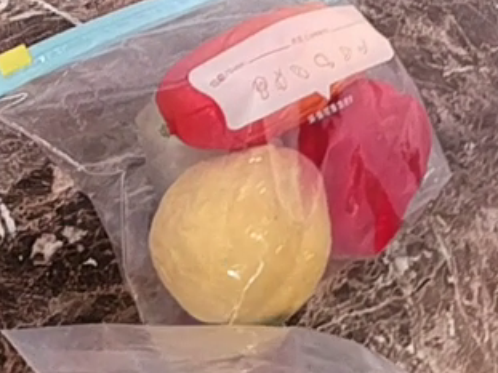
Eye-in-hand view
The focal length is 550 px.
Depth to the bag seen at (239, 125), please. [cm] 20.1 cm
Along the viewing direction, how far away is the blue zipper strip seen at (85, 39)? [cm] 21.1 cm
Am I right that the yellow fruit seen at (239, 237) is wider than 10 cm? No
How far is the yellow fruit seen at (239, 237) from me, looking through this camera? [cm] 20.4 cm
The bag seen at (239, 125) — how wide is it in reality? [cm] 16.3 cm
